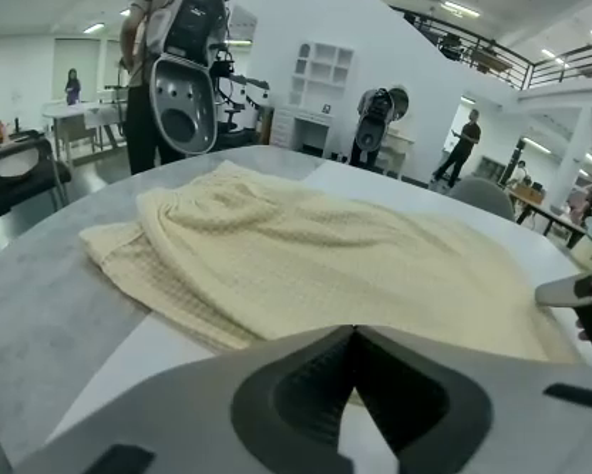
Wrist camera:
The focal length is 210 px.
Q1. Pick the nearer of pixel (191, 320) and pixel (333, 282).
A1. pixel (191, 320)

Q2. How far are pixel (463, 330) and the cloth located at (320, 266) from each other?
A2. 14.3 centimeters

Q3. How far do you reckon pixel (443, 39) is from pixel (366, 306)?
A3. 626.9 centimeters

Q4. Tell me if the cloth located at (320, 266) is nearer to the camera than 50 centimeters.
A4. yes

